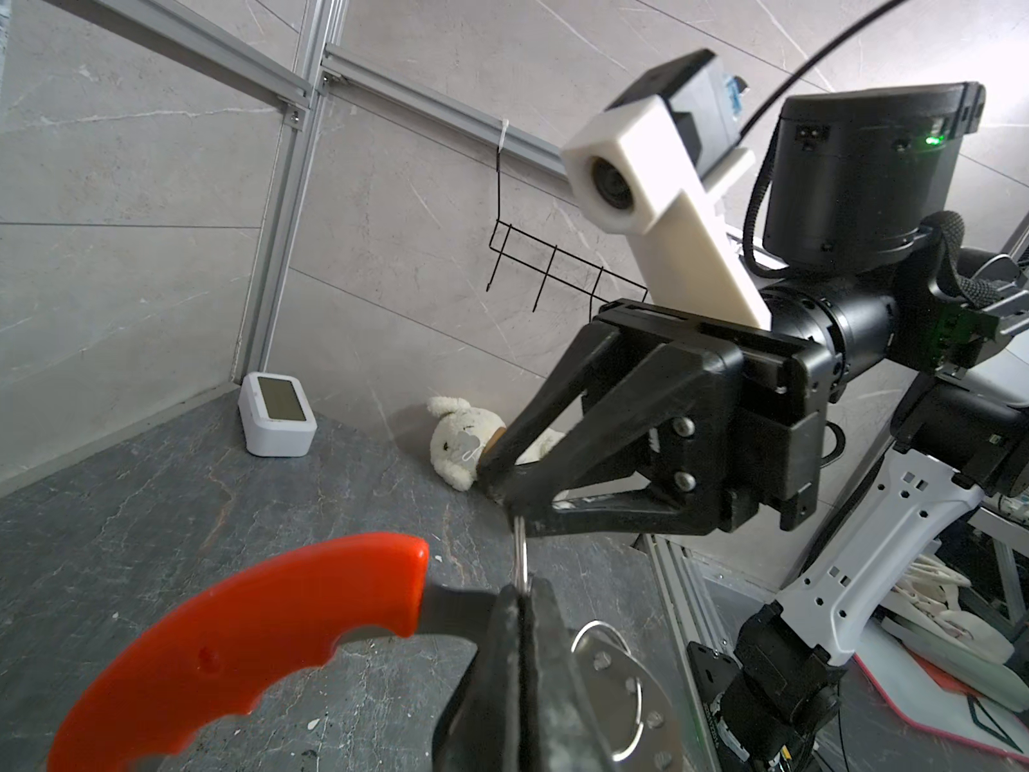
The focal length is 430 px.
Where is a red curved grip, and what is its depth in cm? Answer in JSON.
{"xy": [156, 698], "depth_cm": 9.0}
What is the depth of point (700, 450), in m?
0.140
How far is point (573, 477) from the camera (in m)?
0.136
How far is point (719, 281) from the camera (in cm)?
14.2
